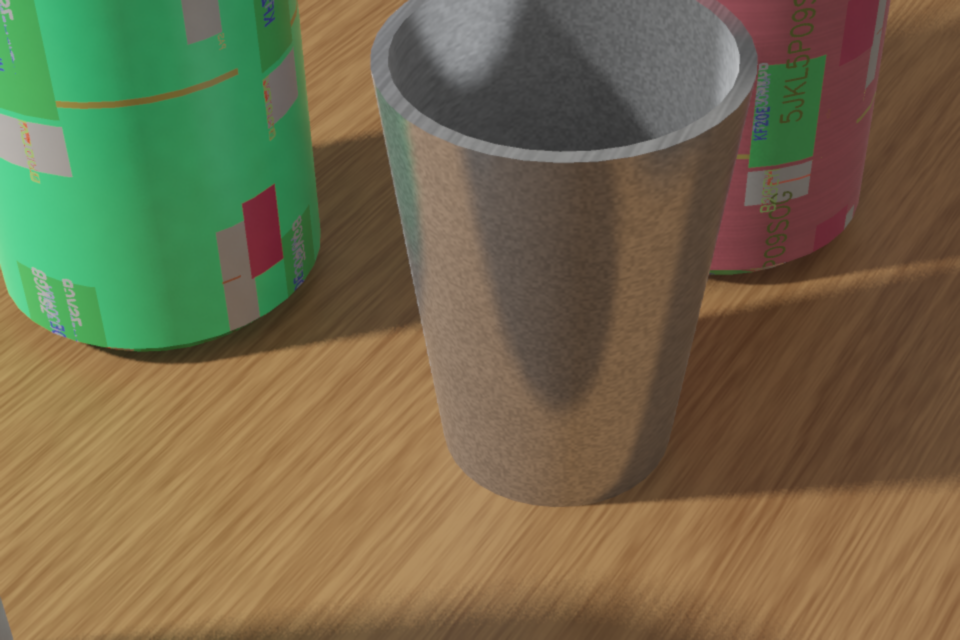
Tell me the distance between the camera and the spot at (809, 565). 308 mm
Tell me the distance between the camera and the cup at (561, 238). 269 mm
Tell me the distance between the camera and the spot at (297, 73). 341 mm
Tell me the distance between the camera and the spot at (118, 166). 320 mm
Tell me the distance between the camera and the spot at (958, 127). 419 mm
